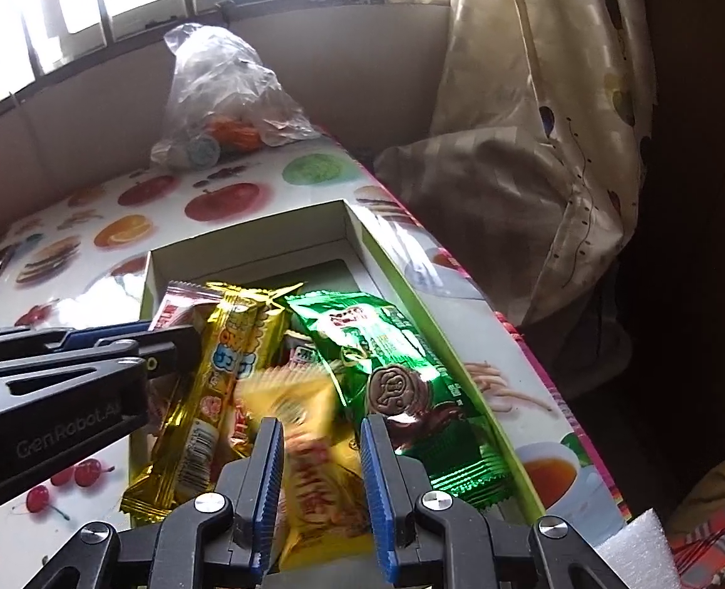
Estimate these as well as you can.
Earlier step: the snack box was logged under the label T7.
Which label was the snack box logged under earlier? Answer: The snack box was logged under the label T7.
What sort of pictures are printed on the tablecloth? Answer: Fruit, food and drinks
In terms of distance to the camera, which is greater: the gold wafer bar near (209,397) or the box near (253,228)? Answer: The box is the more distant one.
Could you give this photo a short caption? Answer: A gripper reaches into a box of brightly wrapped snacks on a colourful tablecloth.
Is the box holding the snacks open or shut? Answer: Open
